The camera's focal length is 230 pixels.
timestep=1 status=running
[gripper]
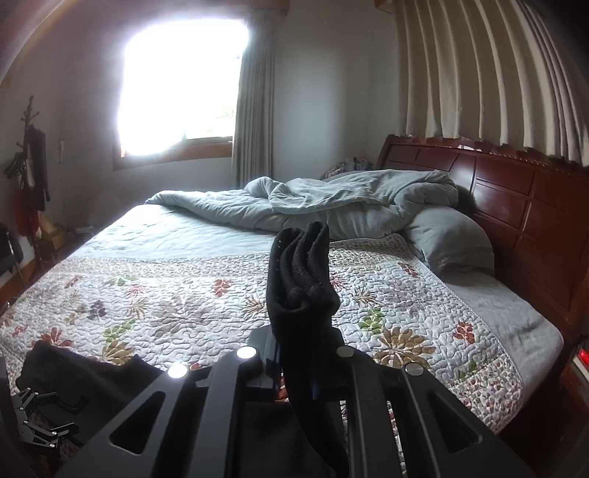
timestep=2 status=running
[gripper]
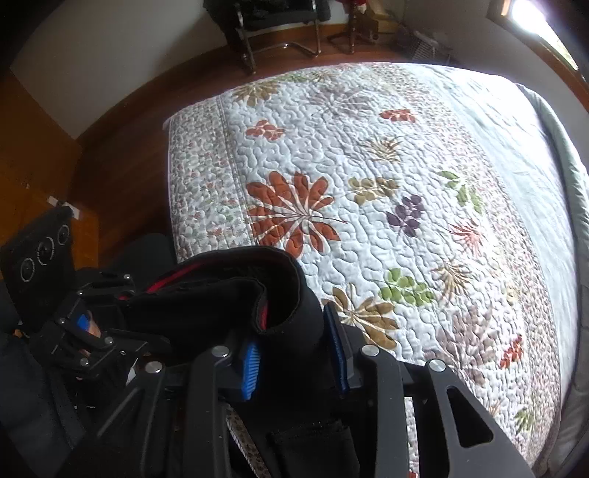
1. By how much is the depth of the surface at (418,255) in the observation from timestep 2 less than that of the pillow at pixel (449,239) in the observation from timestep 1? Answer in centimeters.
29.8 centimetres
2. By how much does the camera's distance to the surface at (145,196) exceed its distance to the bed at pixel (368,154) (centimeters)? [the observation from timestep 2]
63.2 centimetres
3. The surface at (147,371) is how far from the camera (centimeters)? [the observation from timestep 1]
28.2 centimetres
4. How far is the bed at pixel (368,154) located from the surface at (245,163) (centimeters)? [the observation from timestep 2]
24.2 centimetres
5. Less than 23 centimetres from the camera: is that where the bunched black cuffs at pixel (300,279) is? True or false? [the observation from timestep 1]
True
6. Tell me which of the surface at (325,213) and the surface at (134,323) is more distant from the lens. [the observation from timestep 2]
The surface at (325,213)
